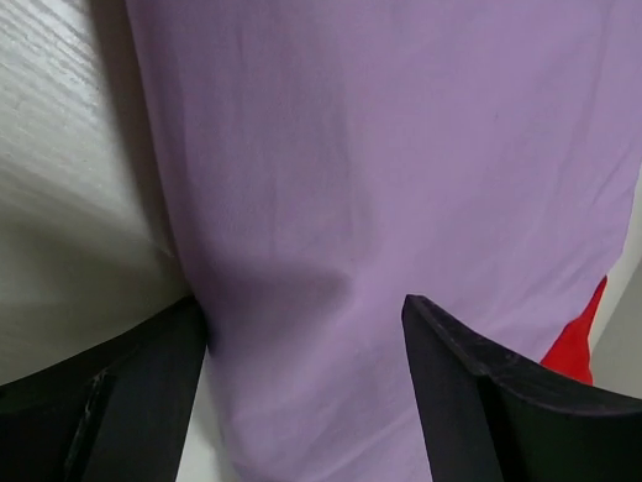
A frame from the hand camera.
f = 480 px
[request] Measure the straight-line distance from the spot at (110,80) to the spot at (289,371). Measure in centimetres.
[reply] 9.9
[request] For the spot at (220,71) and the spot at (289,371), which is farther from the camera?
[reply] spot at (289,371)
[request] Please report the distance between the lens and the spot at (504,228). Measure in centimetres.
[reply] 21.3
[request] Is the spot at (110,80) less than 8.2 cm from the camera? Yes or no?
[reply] No.
